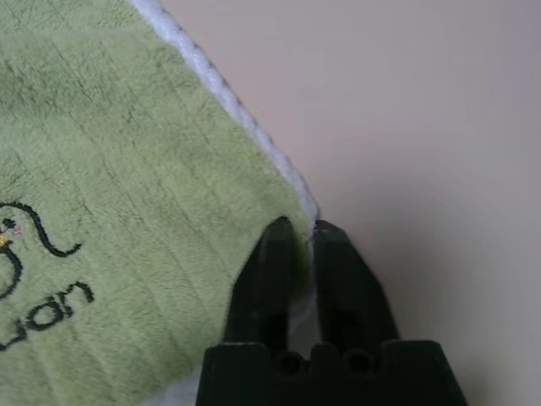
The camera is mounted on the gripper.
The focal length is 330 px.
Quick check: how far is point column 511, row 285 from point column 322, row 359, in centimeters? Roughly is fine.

Close to 10 cm.

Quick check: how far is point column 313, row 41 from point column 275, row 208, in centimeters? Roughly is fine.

Close to 7 cm.

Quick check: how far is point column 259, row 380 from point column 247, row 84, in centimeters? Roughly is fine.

Close to 10 cm.

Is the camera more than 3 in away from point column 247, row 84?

yes

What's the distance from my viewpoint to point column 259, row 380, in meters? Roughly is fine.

Around 0.06 m.

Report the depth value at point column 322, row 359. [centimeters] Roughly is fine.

Depth: 7 cm.

